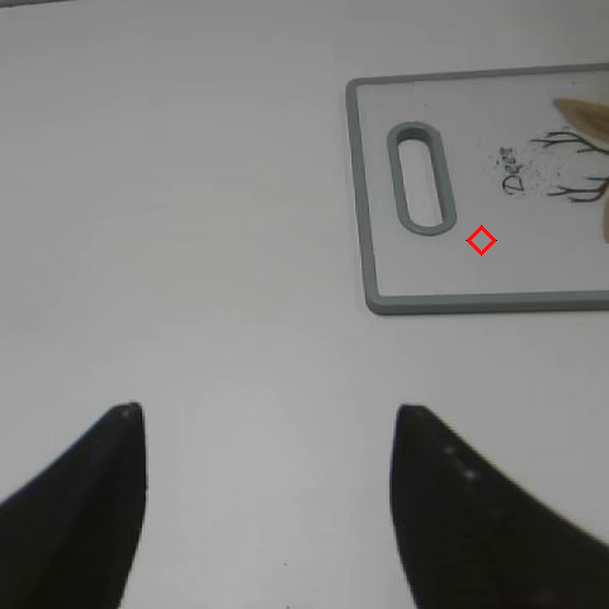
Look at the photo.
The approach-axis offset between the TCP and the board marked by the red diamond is 30 centimeters.
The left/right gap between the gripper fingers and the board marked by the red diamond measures 15 centimeters to the right.
